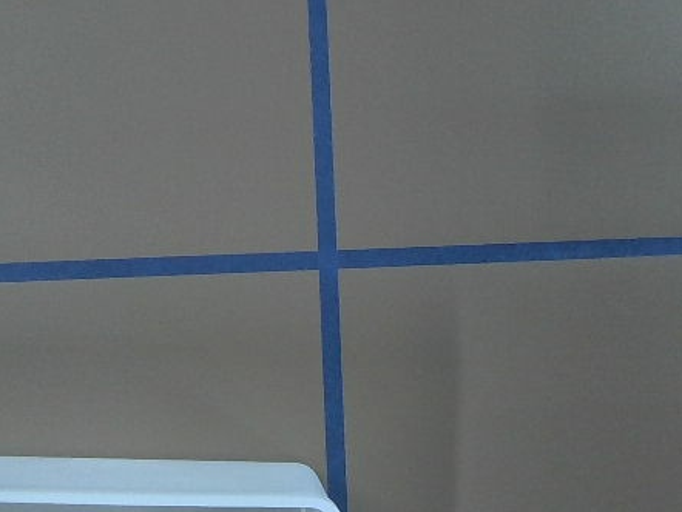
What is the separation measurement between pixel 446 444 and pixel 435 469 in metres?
0.014

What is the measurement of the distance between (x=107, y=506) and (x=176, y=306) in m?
0.109

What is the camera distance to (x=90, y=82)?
377 millimetres

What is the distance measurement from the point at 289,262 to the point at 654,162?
0.201 m

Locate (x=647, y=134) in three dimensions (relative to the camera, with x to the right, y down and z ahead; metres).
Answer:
(0.162, -0.064, 0.389)

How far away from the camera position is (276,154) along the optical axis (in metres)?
0.379

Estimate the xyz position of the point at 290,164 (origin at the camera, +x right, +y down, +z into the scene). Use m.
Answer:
(-0.026, -0.048, 0.379)

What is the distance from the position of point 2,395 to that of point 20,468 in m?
0.051

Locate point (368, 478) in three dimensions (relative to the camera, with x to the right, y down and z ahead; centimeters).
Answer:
(1.4, 11.6, 36.9)

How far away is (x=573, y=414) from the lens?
37.6cm

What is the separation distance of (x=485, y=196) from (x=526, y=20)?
97mm

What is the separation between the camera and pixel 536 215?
0.383 metres

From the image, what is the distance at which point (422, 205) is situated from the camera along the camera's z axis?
1.249 feet

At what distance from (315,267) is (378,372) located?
64 mm

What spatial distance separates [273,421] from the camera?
1.210 ft

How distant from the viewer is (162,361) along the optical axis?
0.368 meters

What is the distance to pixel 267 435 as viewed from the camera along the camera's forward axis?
36.8 cm

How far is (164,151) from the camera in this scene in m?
0.376
